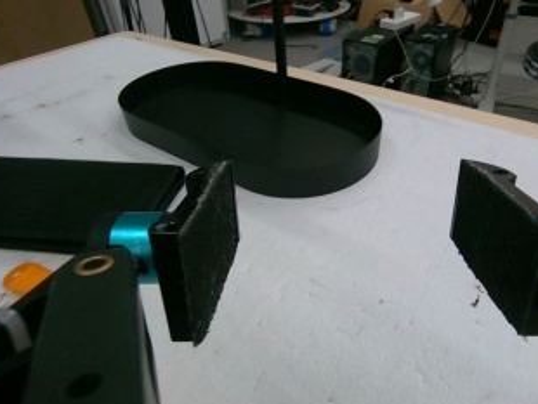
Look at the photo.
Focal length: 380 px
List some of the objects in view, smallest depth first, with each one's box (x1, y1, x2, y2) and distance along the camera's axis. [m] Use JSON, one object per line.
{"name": "black oval tray", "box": [118, 62, 382, 198], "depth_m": 0.385}
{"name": "black speaker", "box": [342, 26, 403, 85], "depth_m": 1.554}
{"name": "black speaker", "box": [401, 24, 458, 99], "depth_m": 1.595}

